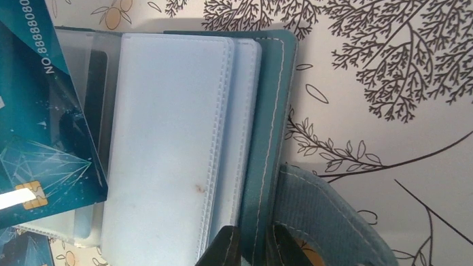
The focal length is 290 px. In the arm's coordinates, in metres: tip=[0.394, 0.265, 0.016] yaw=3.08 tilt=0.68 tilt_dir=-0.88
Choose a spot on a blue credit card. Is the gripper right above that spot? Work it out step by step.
Blue credit card: at (16, 94)
Where the gripper would land: (257, 241)
Error right in the picture ≈ -0.074 m
Error up in the picture ≈ 0.051 m
Picture right, in the arm's axes = (cos(yaw), sin(yaw)) = (cos(3.08), sin(3.08)) = (-0.998, 0.062)
Picture up, in the arm's axes = (-sin(yaw), cos(yaw)) = (-0.062, -0.998)
Move = error right * picture right + error up * picture up = -0.074 * (-0.998, 0.062) + 0.051 * (-0.062, -0.998) = (0.071, -0.055) m
New position = tip + move = (0.394, 0.265) + (0.071, -0.055) = (0.465, 0.210) m
Distance to move = sqrt(0.071^2 + (-0.055)^2) = 0.090 m
Lined up (within 0.02 m)? 0.090 >= 0.02, so no
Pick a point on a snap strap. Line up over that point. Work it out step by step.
Snap strap: at (329, 224)
Where the gripper would land: (257, 241)
Error right in the picture ≈ 0.024 m
Error up in the picture ≈ 0.008 m
Picture right, in the arm's axes = (cos(yaw), sin(yaw)) = (cos(3.08), sin(3.08)) = (-0.998, 0.062)
Picture up, in the arm's axes = (-sin(yaw), cos(yaw)) = (-0.062, -0.998)
Move = error right * picture right + error up * picture up = 0.024 * (-0.998, 0.062) + 0.008 * (-0.062, -0.998) = (-0.024, -0.006) m
New position = tip + move = (0.394, 0.265) + (-0.024, -0.006) = (0.370, 0.259) m
Distance to move = sqrt((-0.024)^2 + (-0.006)^2) = 0.025 m
Lined up already (within 0.02 m)? 0.025 >= 0.02, so no
